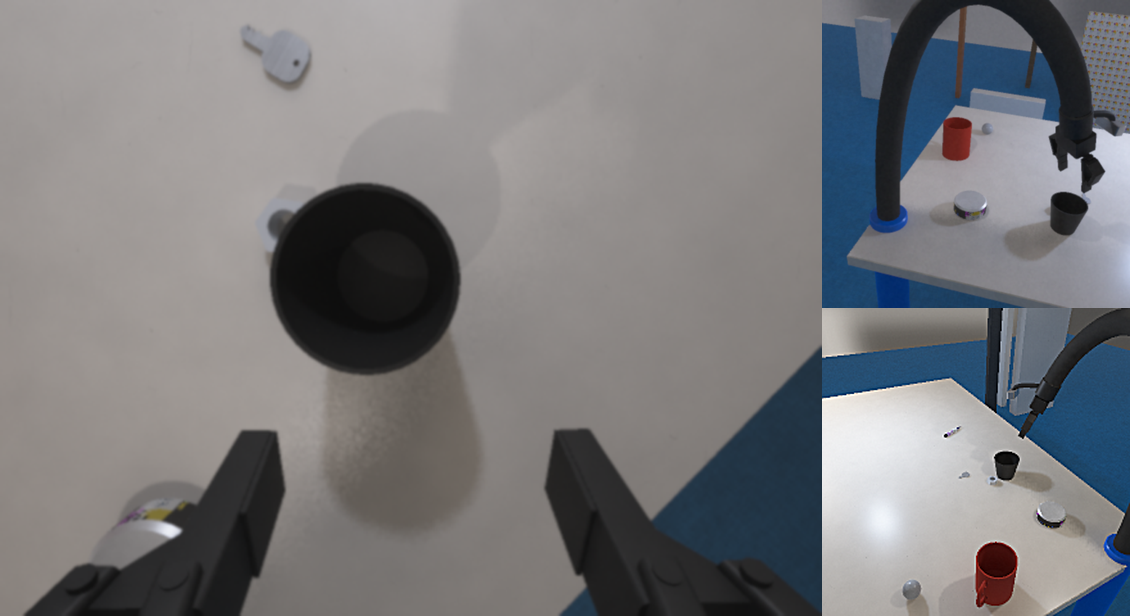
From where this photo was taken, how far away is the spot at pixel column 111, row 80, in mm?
288 mm
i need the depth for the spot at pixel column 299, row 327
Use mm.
224 mm
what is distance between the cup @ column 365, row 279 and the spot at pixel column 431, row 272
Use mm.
43 mm
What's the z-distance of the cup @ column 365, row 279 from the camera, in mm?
287 mm
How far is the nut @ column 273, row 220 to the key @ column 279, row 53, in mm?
101 mm
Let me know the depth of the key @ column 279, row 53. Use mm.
276 mm
